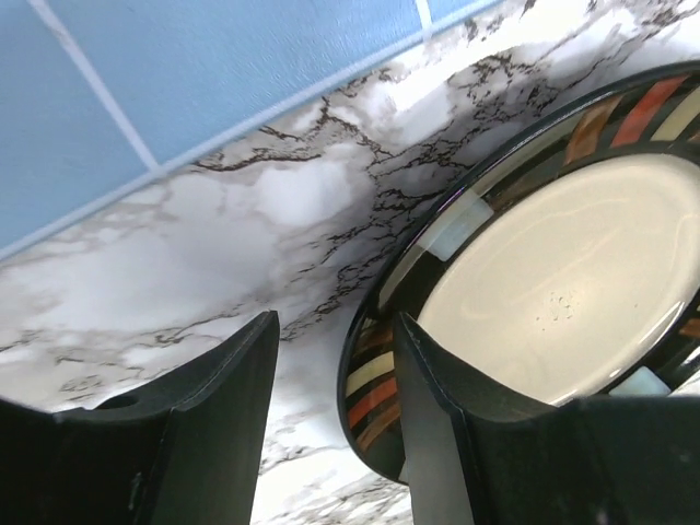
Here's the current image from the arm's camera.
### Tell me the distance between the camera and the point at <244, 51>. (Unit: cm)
~11.0 cm.

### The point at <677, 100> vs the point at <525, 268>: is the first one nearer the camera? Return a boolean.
True

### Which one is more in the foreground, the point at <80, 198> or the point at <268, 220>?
The point at <80, 198>.

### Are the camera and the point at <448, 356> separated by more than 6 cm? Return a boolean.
True

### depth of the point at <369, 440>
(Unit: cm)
~18.4 cm.

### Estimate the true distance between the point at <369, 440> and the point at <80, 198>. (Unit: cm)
~14.1 cm.

